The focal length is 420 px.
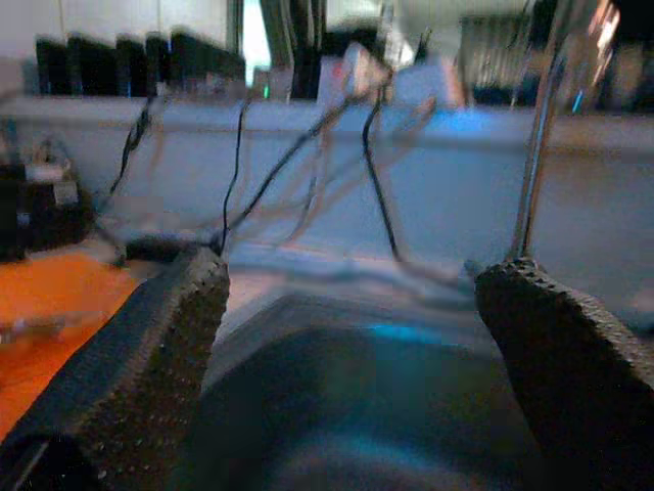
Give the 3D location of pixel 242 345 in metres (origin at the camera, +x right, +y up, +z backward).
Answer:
(-0.082, -0.102, -0.399)

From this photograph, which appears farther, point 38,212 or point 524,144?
point 38,212

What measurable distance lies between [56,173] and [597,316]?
2.524 feet

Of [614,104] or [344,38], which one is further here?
[344,38]

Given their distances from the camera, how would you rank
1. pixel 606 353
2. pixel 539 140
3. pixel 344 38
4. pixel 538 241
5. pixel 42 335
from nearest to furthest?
pixel 606 353 < pixel 42 335 < pixel 539 140 < pixel 538 241 < pixel 344 38

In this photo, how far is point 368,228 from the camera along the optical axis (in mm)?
543

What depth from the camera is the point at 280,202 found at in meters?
0.573

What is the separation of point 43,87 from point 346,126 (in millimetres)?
622

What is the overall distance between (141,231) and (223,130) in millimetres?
231

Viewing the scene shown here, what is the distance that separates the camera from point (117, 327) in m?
0.064

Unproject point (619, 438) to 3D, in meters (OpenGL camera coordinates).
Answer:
(0.044, -0.029, -0.060)

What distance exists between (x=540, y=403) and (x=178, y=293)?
70 mm

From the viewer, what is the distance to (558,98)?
0.397 m

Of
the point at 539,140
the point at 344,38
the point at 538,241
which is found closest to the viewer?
the point at 539,140

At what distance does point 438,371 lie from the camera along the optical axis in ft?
1.457

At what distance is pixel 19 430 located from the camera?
49 millimetres

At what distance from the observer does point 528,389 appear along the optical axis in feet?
0.263

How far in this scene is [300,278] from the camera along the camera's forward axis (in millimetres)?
570

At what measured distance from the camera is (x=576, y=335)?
0.069 m

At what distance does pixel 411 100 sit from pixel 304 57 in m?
0.206

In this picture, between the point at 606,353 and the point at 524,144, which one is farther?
the point at 524,144

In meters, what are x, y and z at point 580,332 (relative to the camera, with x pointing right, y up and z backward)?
(0.043, -0.015, -0.068)

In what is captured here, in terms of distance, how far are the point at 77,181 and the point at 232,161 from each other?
0.977 ft
